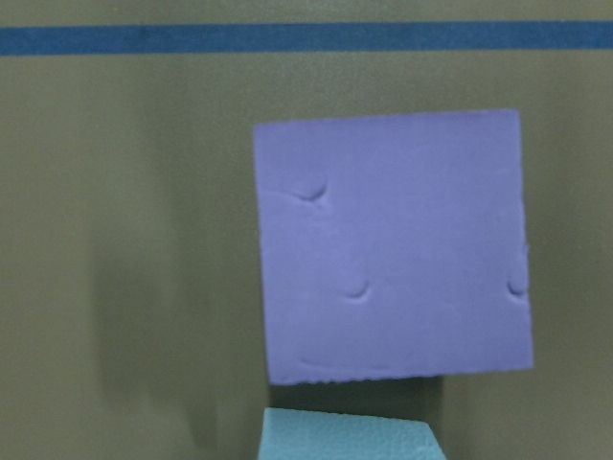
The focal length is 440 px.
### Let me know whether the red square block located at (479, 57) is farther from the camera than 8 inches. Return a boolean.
I don't see a red square block.

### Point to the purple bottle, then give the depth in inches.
I don't see any purple bottle in this image.

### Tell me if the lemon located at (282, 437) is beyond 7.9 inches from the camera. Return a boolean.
The camera can't see the lemon from here.

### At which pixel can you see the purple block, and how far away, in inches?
(394, 244), 4.0 inches

